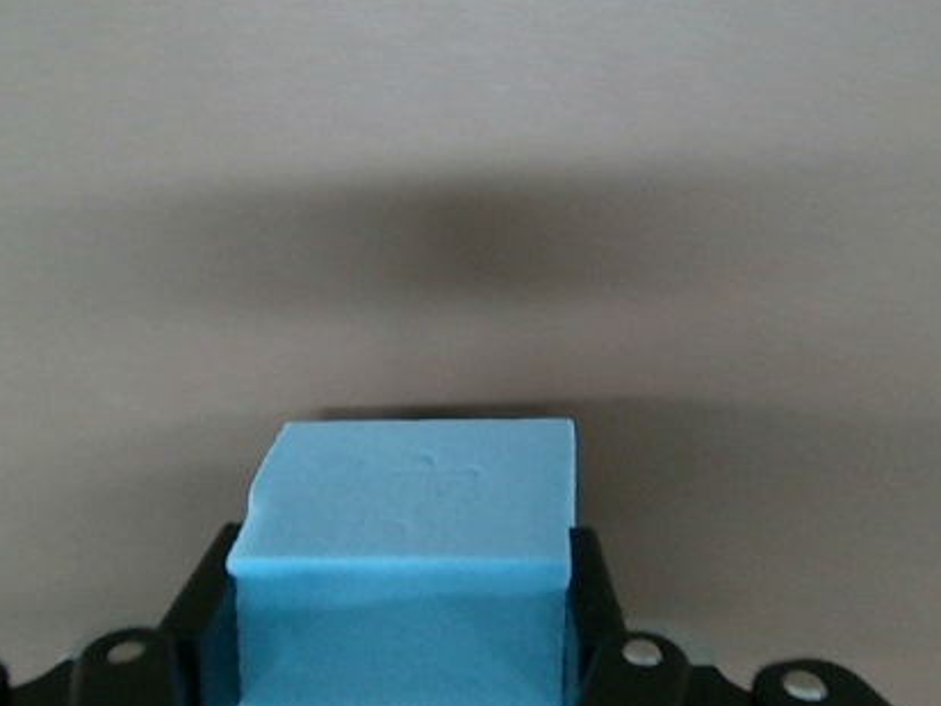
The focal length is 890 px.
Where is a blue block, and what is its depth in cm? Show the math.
Position in the image: (402, 556)
Edge pixels: (238, 596), (563, 596)
Apparent size = 563 - 238 = 325 px
Physical size ≈ 5.1 cm
Distance from the camera = focal length · physical size / apparent size = 890 · 5.1 / 325 = 14.0 cm
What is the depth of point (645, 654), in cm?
11.3
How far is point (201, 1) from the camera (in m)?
0.186
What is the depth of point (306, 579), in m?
0.136
